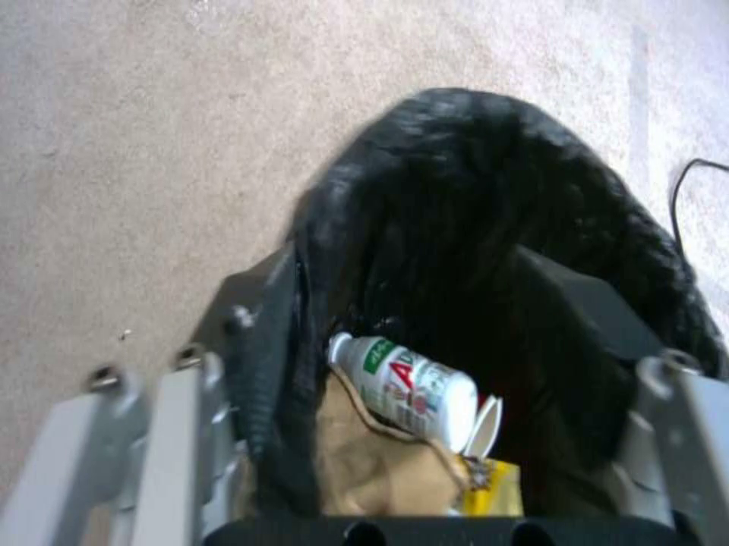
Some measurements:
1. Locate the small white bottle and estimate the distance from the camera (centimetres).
(411, 389), 29 cm
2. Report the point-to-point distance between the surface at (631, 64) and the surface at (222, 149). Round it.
Estimated: 91 cm.
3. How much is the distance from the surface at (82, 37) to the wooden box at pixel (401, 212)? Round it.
I don't see the wooden box anywhere in the frame.
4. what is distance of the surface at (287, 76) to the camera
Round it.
Estimated at 52 cm.
